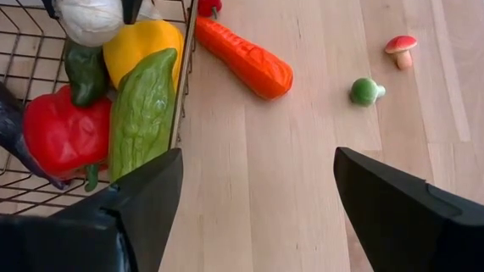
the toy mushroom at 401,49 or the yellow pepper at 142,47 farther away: toy mushroom
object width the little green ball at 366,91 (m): 0.026
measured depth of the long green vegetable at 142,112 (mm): 207
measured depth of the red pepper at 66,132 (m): 0.221
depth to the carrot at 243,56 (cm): 27.9
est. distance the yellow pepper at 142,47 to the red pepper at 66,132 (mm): 94
